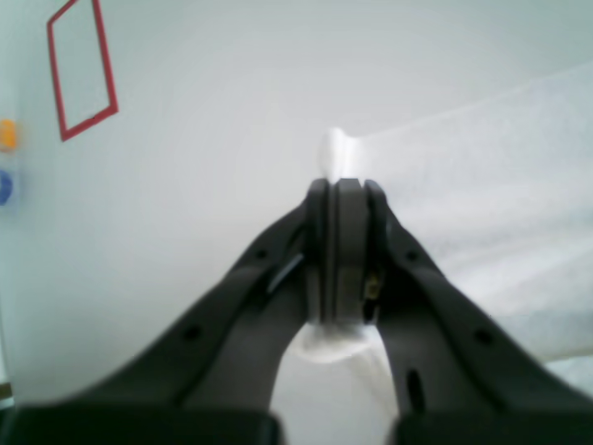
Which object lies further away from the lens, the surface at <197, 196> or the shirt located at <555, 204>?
The surface at <197, 196>.
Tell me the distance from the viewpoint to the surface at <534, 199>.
Approximately 150 millimetres.
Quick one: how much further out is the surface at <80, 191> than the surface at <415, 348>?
Approximately 323 millimetres.
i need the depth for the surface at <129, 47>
Approximately 374 millimetres.
